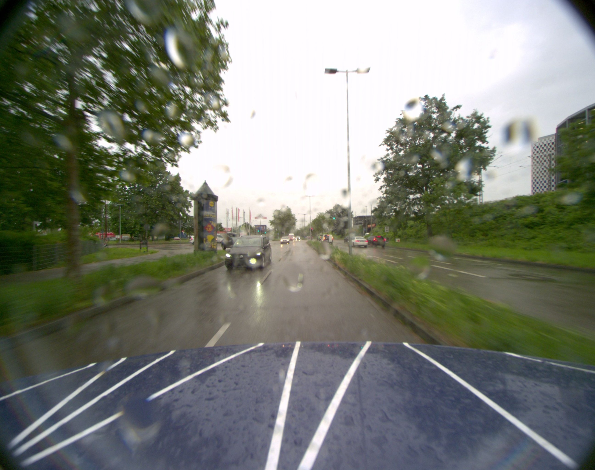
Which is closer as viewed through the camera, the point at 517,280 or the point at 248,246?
the point at 517,280

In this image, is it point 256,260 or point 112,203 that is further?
point 112,203

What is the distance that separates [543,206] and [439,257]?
13.5 meters

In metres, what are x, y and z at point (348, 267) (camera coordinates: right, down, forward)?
(2.10, 1.26, 8.83)

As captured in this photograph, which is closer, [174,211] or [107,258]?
[107,258]

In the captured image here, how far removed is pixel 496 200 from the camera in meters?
31.1

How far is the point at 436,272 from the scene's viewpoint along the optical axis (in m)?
9.15

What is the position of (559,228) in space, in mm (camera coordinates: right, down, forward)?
(23199, -778, 18595)

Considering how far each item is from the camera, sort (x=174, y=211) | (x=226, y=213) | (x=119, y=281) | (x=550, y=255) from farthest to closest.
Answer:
(x=226, y=213) > (x=174, y=211) > (x=550, y=255) > (x=119, y=281)

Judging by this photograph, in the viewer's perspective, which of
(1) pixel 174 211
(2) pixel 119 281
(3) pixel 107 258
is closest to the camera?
(2) pixel 119 281

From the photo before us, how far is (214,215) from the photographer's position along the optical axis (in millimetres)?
14544

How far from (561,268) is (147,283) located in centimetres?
1835

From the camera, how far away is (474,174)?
80.8 feet

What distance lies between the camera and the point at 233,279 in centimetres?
834

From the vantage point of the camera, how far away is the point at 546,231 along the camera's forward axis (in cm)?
1912

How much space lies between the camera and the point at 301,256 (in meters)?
16.2

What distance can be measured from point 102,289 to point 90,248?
19820mm

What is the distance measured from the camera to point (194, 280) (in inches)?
332

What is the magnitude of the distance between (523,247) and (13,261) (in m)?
34.1

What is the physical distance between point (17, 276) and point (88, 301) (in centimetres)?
961

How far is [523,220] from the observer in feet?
74.4

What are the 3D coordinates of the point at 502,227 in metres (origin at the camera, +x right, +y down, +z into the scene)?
(23.33, -1.18, 23.93)

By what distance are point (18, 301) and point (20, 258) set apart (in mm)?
10882
